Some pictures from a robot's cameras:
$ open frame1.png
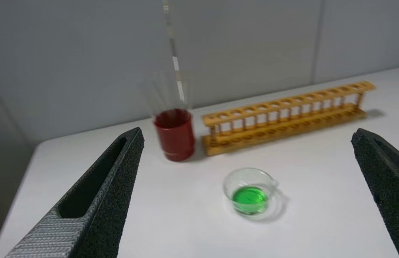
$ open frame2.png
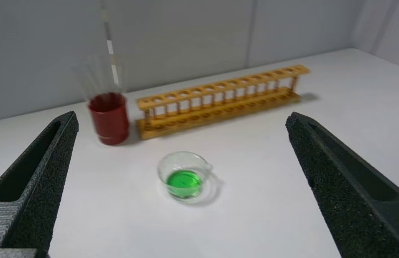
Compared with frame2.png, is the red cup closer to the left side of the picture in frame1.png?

No

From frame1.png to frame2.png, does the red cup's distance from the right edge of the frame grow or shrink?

Grow

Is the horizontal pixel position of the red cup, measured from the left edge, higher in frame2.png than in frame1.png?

No

